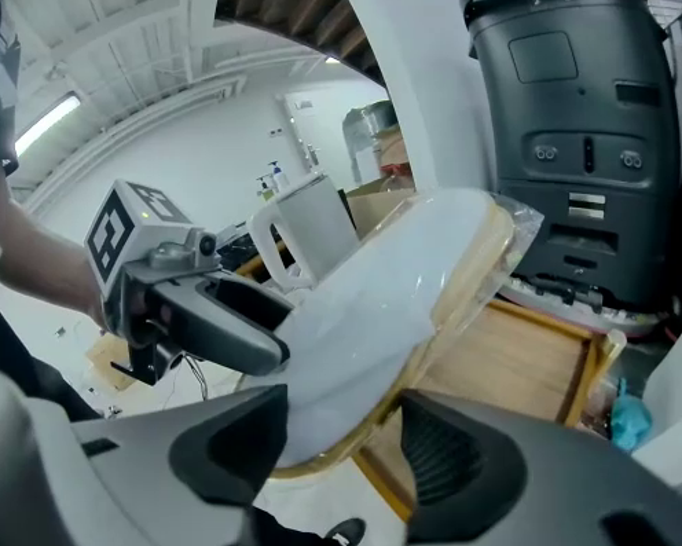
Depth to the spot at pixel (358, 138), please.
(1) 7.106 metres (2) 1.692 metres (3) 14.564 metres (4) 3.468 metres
(2) 1.692 metres
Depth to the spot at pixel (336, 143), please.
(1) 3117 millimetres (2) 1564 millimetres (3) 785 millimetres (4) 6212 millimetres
(1) 3117 millimetres
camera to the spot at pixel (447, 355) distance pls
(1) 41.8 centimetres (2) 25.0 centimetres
(2) 25.0 centimetres
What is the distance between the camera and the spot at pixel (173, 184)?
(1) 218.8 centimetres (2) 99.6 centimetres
(1) 218.8 centimetres
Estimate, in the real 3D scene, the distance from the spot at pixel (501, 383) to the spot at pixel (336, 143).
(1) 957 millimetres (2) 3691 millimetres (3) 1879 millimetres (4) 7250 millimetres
(2) 3691 millimetres
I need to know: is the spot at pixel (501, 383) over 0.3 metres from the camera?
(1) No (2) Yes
(1) No
